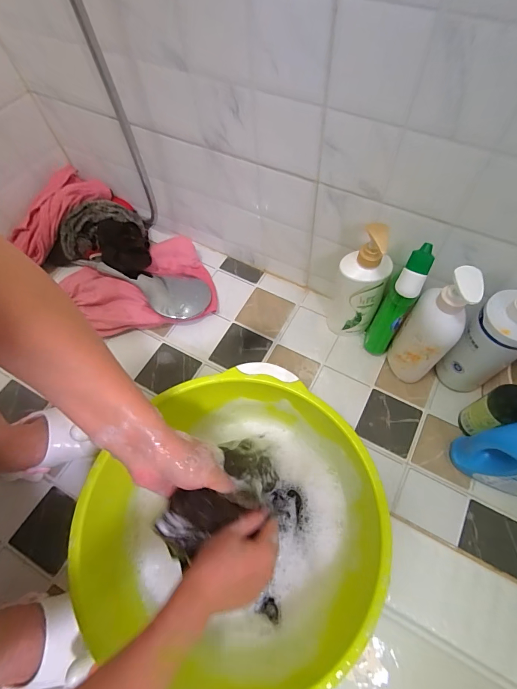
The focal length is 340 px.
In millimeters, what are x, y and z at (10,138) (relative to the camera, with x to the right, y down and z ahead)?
(-495, -411, 716)

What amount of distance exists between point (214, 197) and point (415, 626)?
767 mm

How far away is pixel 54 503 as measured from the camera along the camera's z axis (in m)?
0.556

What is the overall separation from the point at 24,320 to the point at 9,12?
0.656 m

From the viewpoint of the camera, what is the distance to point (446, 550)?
1.618 feet

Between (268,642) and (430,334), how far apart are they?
450mm

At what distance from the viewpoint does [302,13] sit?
0.361 meters

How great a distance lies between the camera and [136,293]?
0.708 metres

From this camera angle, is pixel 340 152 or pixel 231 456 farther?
pixel 340 152

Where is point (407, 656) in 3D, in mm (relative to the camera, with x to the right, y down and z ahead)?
(243, 505, 531)

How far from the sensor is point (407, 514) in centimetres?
52.1

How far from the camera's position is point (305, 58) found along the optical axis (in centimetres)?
39.1

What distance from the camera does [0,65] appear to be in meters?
0.664

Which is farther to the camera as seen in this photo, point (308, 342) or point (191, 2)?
point (308, 342)

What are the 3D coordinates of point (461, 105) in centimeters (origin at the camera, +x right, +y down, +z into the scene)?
(20.7, -24.2, 34.4)

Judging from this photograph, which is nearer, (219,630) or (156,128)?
(219,630)

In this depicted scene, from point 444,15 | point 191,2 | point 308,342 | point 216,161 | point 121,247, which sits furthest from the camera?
point 121,247

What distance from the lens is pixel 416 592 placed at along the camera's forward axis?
0.475 metres

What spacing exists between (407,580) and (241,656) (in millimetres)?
252

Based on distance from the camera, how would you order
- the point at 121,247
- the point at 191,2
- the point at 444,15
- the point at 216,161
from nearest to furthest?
the point at 444,15 < the point at 191,2 < the point at 216,161 < the point at 121,247

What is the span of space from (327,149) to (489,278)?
290 mm

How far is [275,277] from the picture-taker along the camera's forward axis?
74.6 centimetres

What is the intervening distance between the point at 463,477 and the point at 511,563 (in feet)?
0.420
